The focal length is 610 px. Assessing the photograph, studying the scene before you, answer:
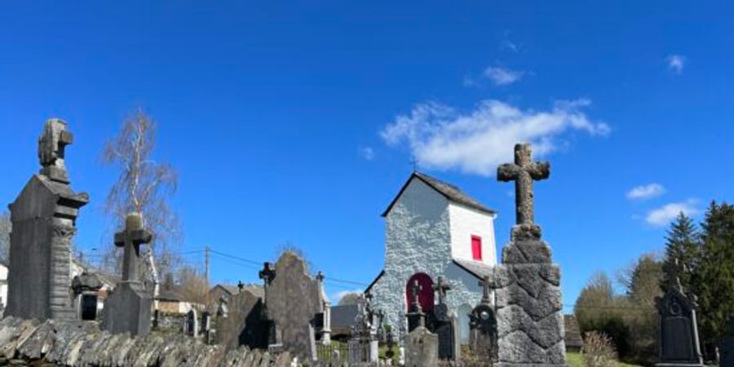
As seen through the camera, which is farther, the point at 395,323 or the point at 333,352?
the point at 395,323

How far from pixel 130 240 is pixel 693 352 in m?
13.6

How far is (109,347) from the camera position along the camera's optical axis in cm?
593

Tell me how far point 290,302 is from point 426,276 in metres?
25.5

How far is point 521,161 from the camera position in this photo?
7.53 metres

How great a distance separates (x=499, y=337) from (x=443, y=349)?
39.8 feet

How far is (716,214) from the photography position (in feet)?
121

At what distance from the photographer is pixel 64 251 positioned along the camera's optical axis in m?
8.45

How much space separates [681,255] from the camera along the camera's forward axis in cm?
3183

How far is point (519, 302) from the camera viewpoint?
6801 mm

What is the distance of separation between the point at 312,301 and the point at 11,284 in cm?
503

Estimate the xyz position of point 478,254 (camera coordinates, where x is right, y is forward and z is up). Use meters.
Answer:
(7.10, 38.84, -4.50)

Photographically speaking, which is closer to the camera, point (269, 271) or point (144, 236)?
point (144, 236)

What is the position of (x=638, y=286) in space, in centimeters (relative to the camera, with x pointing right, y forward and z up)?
(1753, 3925, -665)

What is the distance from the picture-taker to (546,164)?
24.4ft

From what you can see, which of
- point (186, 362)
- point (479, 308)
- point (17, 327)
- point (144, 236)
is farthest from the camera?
point (479, 308)

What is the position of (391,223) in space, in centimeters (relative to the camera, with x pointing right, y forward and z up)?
(160, 3916, -254)

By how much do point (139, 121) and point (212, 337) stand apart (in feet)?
47.9

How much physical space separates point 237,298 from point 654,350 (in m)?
26.1

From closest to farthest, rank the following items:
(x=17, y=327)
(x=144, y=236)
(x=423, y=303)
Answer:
1. (x=17, y=327)
2. (x=144, y=236)
3. (x=423, y=303)

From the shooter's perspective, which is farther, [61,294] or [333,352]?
[333,352]

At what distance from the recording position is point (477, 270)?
116 ft

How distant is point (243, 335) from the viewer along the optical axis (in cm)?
1259
